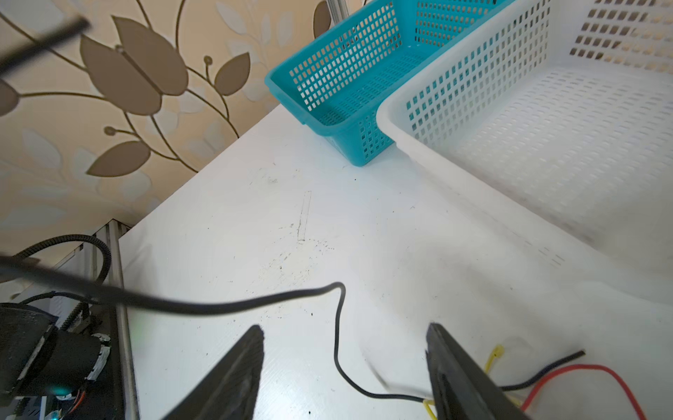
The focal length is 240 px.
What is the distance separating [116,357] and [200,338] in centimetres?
12.5

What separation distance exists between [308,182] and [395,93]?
0.190 m

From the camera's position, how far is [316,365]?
243mm

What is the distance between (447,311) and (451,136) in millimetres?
215

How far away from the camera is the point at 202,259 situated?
0.377m

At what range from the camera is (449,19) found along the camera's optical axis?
0.423 metres

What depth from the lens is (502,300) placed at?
0.223m

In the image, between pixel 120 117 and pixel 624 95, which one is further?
pixel 120 117

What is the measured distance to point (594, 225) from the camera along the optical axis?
0.227 metres

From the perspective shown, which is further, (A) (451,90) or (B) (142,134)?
(B) (142,134)

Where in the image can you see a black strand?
[109, 294]

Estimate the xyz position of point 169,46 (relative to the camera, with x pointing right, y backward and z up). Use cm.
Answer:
(-34.3, -45.9, 28.8)

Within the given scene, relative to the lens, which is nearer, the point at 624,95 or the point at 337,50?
the point at 624,95

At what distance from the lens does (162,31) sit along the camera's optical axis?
1.459ft

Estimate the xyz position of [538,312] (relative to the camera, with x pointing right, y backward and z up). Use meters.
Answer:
(0.172, -0.210, -0.091)

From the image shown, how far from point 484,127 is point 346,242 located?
9.61 inches

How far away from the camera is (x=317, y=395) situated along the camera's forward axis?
229mm

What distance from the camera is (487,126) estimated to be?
13.04 inches
